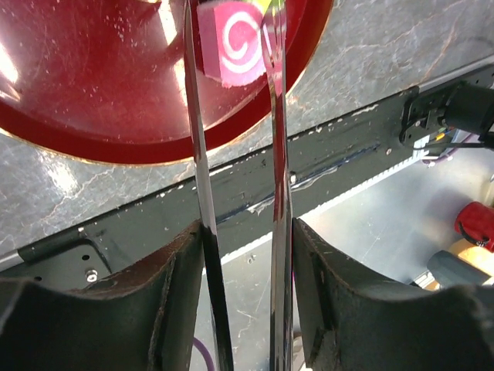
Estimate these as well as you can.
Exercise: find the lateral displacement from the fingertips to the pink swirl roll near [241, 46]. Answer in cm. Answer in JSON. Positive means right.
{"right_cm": -0.5}
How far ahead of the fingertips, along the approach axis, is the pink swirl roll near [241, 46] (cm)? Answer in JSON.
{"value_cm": 13.9}
